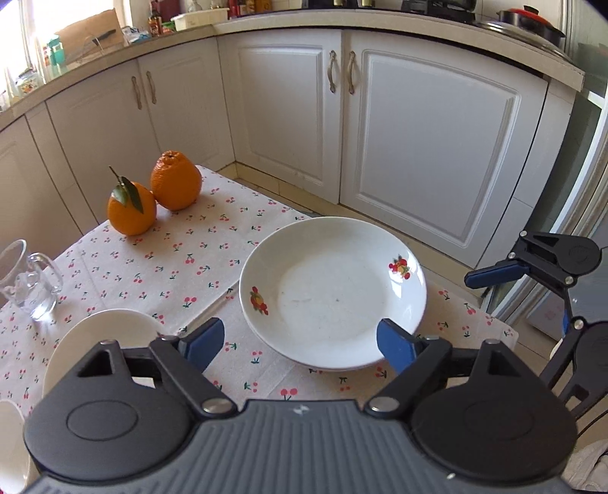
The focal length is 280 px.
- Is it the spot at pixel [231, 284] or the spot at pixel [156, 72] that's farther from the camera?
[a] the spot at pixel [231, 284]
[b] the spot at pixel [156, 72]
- b
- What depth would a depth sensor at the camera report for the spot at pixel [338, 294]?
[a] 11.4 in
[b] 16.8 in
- a
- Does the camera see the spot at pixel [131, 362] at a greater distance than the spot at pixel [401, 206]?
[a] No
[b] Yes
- a
